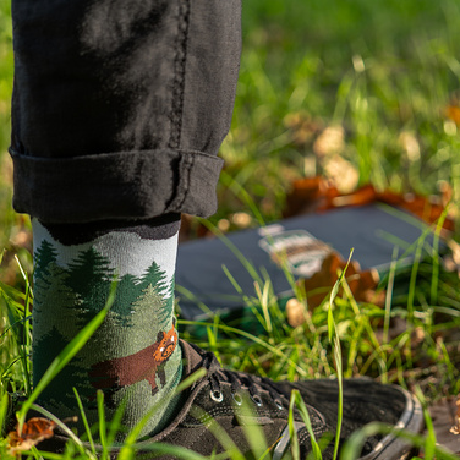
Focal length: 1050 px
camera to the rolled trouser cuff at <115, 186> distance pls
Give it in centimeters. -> 63.4cm
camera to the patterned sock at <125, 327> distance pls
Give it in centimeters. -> 69.2cm
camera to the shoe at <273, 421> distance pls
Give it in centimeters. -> 76.9cm
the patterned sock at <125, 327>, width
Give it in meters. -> 0.091m
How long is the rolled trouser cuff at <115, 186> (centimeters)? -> 12.4cm
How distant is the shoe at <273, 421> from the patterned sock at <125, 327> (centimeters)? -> 14.4cm
